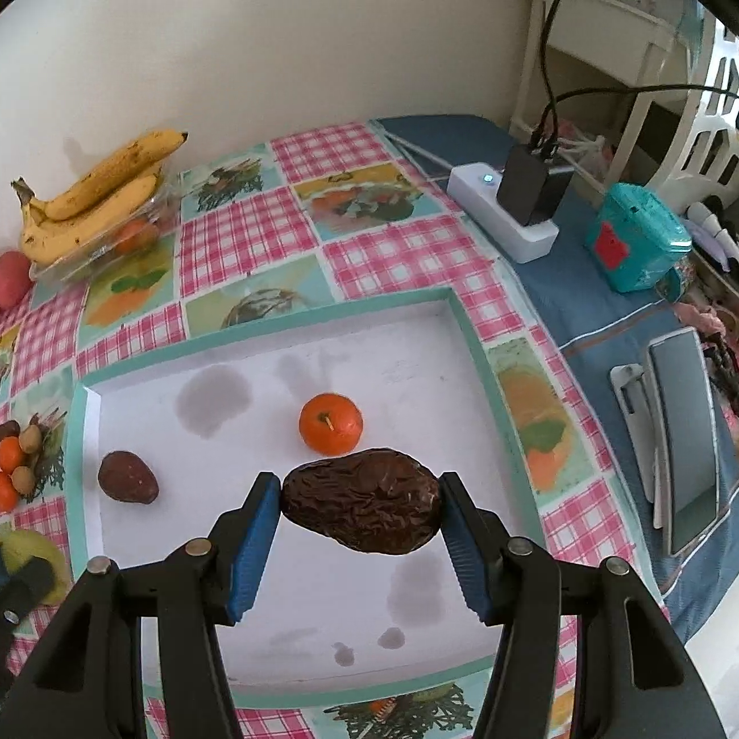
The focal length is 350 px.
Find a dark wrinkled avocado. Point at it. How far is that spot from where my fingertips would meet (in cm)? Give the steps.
Where the fingertips would meet: pixel (357, 487), depth: about 12.9 cm
Dark wrinkled avocado: pixel (373, 498), depth: about 10.1 cm
Forward = object depth - fingertip depth = 10.1 - 12.9 = -2.8 cm
Right of the fingertips: about 0.5 cm
Down from the fingertips: about -0.4 cm
Total distance = sqrt(forward^2 + right^2 + down^2) = sqrt((-2.8)^2 + 0.5^2 + (-0.4)^2) = 2.9 cm
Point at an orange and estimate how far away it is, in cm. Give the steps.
Location: (329, 419)
Opposite edges: (300, 414), (361, 434)
Apparent span = sqrt((361 - 300)^2 + (434 - 414)^2) = 64 px
Actual span: about 3.6 cm
Depth = focal length * actual span / apparent span = 350 * 3.6 / 64 = 19.7 cm
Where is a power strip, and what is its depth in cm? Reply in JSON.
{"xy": [474, 183], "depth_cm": 27.4}
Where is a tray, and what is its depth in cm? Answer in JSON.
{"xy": [408, 355], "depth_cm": 23.6}
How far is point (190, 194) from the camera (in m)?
0.336
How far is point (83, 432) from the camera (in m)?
0.210
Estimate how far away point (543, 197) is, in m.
0.216
